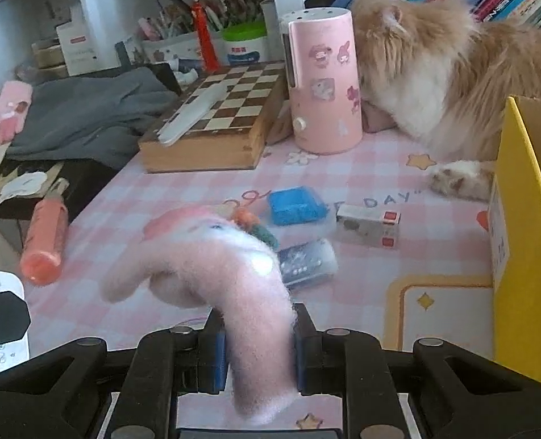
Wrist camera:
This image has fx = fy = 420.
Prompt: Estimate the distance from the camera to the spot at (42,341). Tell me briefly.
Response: Depth: 31.7 centimetres.

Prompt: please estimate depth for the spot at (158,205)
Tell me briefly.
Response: Estimated at 45.8 centimetres.

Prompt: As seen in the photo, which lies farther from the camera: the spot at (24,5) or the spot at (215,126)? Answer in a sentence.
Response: I'd go with the spot at (24,5).

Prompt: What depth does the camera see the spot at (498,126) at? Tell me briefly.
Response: 38.7 centimetres or so.

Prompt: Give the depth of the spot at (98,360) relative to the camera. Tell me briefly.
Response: 8.0 centimetres from the camera.

